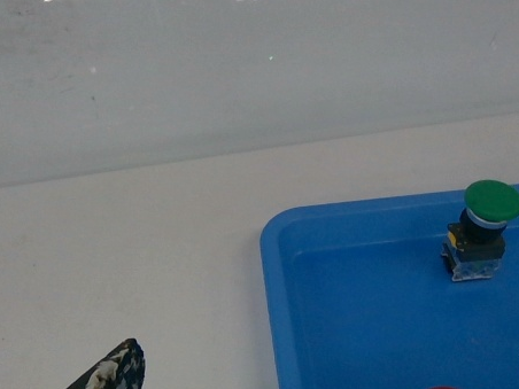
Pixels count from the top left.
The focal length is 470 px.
Pretend the robot grabs the green-capped button and brings it to the shallow blue tray at pixel (374,326). Does the gripper carry it left or right in the frame?
a: left
b: right
a
Does 4 inches of forward motion overshoot the shallow blue tray at pixel (374,326), in terms of where the gripper's fingertips end up?
a: No
b: Yes
a
With respect to the picture, does the green-capped button head down or up to reach the shallow blue tray at pixel (374,326)?
a: down
b: up
a
